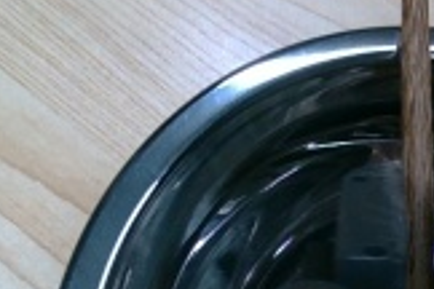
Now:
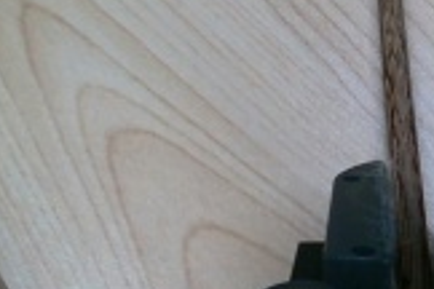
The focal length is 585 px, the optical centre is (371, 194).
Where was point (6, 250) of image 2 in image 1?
out of view
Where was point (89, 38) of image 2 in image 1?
out of view
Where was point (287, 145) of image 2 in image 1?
out of view
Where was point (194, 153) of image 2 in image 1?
out of view
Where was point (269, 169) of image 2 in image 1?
out of view
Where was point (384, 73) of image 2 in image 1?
out of view
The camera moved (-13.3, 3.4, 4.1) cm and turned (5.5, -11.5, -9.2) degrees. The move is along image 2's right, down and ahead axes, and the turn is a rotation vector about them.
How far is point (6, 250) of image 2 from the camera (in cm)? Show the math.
Match in image 1: out of view, so can't triangulate
Estimated depth: about 11.4 cm
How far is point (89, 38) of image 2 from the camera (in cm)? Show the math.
Match in image 1: out of view, so can't triangulate
Estimated depth: about 13.7 cm
